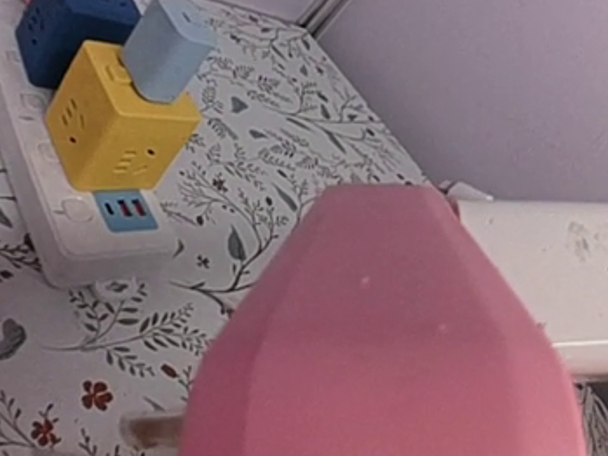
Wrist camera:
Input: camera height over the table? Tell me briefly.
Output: It's 9.9 inches up.
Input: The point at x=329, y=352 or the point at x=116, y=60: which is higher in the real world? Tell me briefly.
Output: The point at x=329, y=352 is higher.
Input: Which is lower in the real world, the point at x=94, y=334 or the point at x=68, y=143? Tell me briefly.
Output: The point at x=94, y=334 is lower.
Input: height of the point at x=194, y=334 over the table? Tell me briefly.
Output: It's 0.0 inches up.
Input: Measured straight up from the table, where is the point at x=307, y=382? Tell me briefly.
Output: Its height is 8.5 inches.
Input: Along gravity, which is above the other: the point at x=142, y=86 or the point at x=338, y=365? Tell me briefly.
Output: The point at x=338, y=365 is higher.
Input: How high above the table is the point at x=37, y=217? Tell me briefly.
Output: Its height is 0.8 inches.
